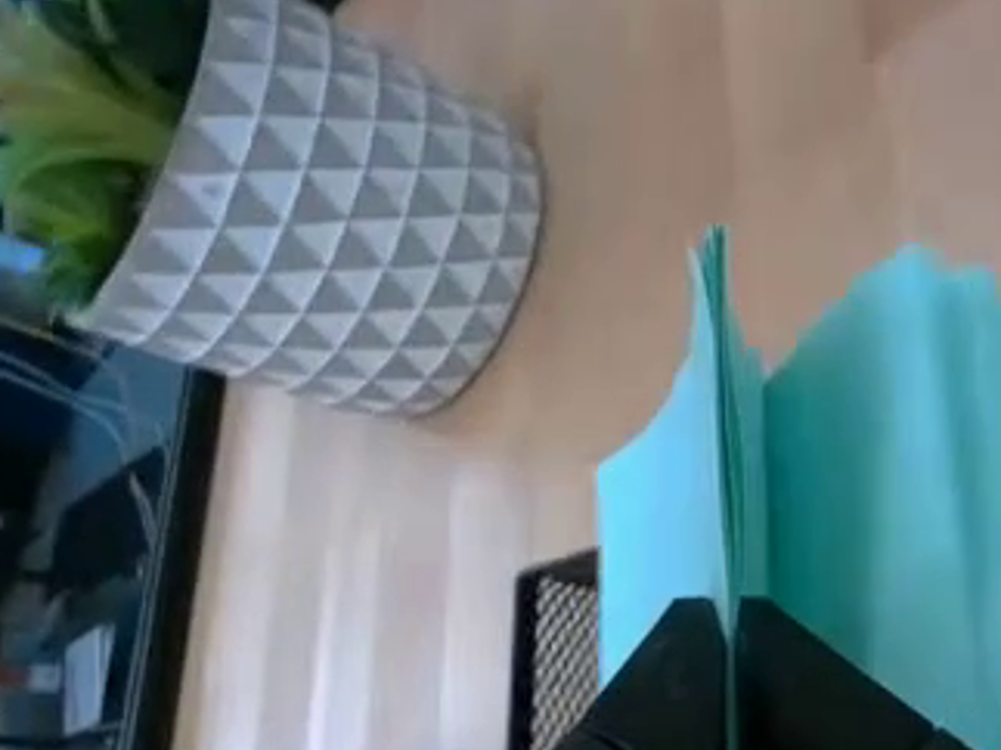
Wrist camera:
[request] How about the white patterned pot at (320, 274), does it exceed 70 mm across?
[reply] yes
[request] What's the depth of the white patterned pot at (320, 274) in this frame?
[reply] ~31.2 cm
